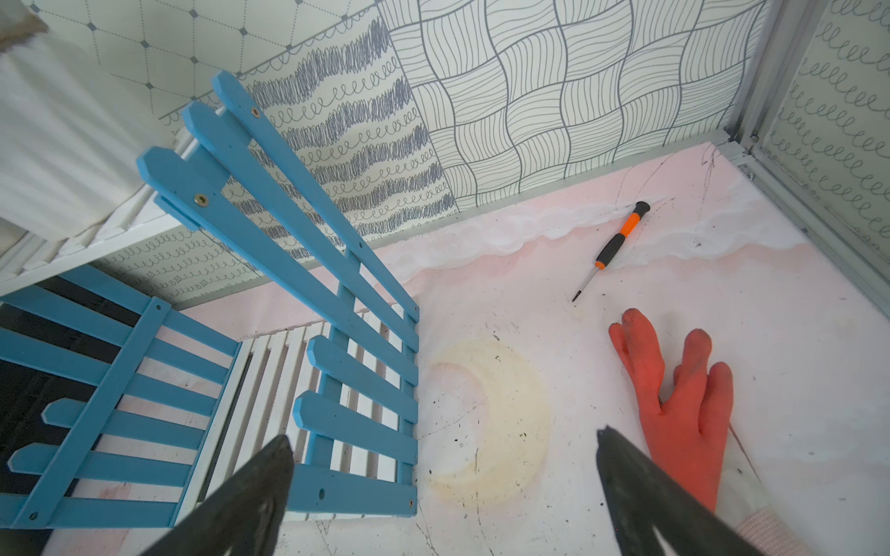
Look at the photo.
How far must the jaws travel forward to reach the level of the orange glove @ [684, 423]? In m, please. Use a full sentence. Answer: Along the gripper's pointing direction, the orange glove @ [684, 423] lies ahead of the fingertips by 0.101 metres.
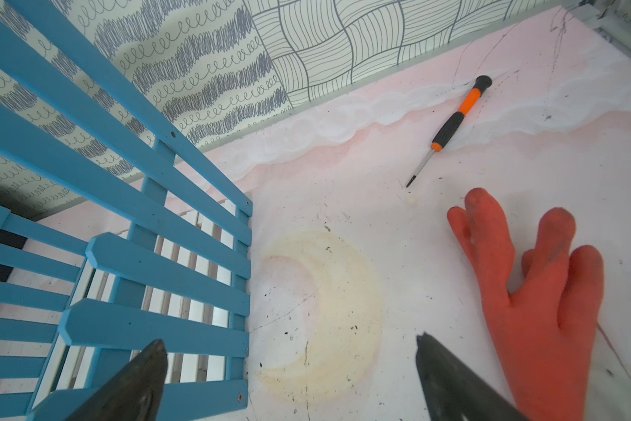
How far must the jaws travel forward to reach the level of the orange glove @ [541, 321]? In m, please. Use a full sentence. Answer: Along the gripper's pointing direction, the orange glove @ [541, 321] lies ahead of the fingertips by 0.054 metres.
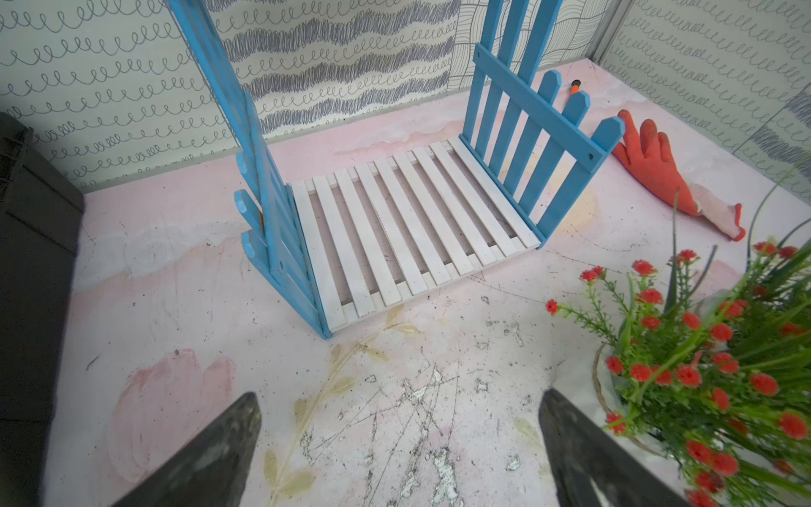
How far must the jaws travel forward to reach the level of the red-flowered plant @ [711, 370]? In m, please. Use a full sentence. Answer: Along the gripper's pointing direction, the red-flowered plant @ [711, 370] lies ahead of the fingertips by 0.044 metres.
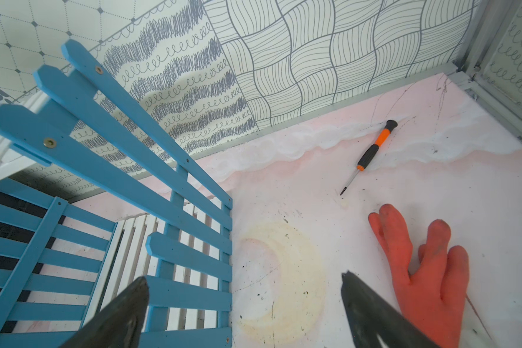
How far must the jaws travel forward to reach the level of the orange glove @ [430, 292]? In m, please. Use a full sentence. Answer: Along the gripper's pointing direction, the orange glove @ [430, 292] lies ahead of the fingertips by 0.065 metres.
